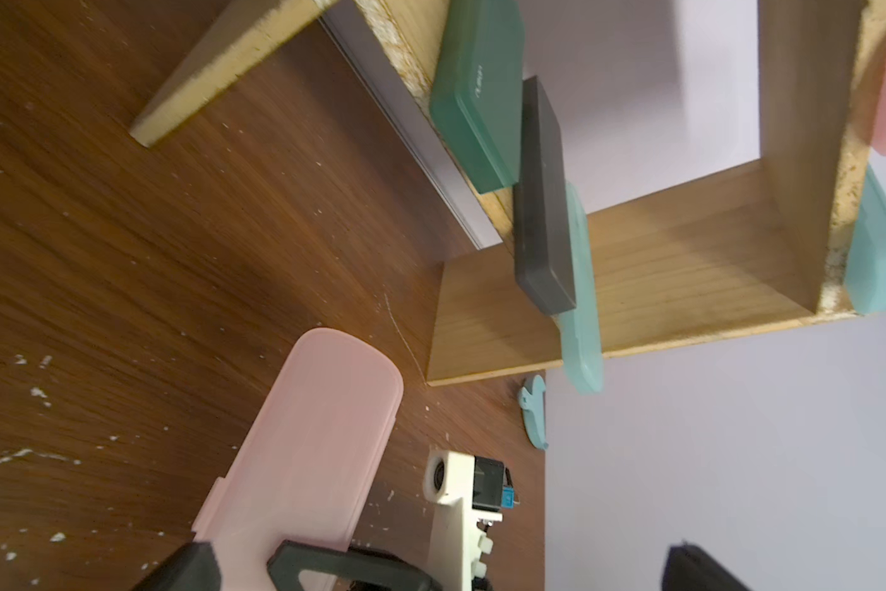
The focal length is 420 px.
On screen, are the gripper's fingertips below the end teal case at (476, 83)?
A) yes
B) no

A) yes

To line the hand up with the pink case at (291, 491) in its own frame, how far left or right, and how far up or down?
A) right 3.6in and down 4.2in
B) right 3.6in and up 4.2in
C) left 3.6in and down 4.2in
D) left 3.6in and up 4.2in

C) left 3.6in and down 4.2in

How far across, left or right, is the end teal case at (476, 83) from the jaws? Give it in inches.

Right 0.5in.

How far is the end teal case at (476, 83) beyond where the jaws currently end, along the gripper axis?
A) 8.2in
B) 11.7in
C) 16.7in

A) 8.2in

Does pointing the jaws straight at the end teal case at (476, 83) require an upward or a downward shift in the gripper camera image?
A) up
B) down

A) up

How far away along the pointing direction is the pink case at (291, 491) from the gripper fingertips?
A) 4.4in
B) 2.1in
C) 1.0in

A) 4.4in

